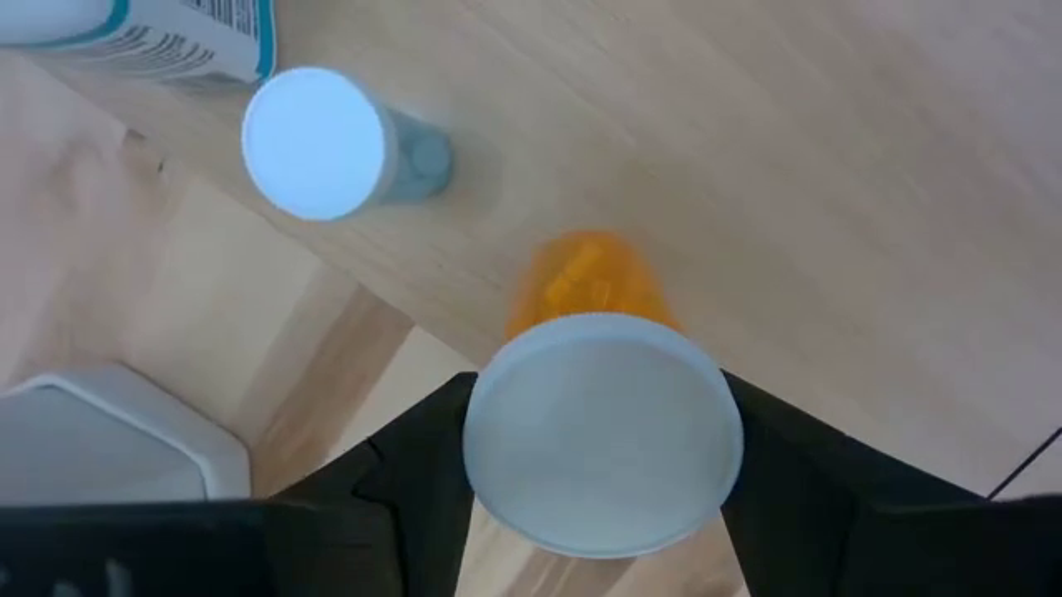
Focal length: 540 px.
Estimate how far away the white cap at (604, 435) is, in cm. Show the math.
True span ≈ 4.3 cm
Edges: (465, 435), (742, 435)
Span in the image = 742 - 465 = 277 px
Distance from the camera = focal length × true span / span in the image = 540 × 4.3 / 277 = 8.4 cm
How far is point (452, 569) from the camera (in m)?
0.087
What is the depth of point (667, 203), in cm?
15.2
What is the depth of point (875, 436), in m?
0.162
